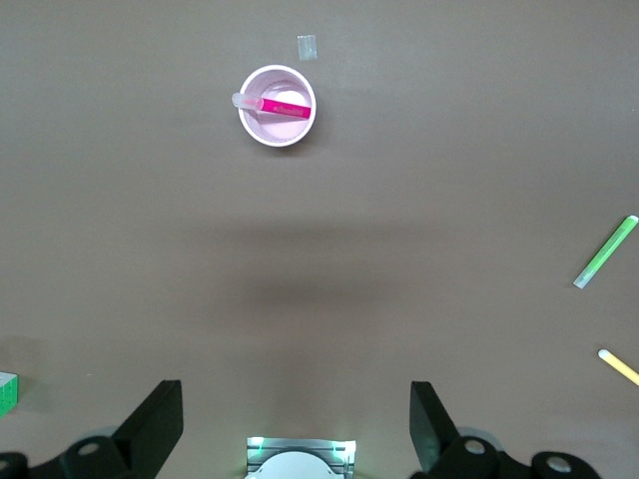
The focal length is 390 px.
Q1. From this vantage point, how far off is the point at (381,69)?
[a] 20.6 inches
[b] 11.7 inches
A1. [a]

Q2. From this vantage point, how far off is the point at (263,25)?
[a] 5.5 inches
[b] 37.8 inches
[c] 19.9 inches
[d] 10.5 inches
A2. [c]

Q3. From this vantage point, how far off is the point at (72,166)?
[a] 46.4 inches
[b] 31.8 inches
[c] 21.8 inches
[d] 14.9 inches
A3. [c]

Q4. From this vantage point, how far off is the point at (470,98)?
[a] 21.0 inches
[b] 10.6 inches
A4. [a]

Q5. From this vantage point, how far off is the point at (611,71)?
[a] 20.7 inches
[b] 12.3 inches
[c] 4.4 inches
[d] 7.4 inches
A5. [a]

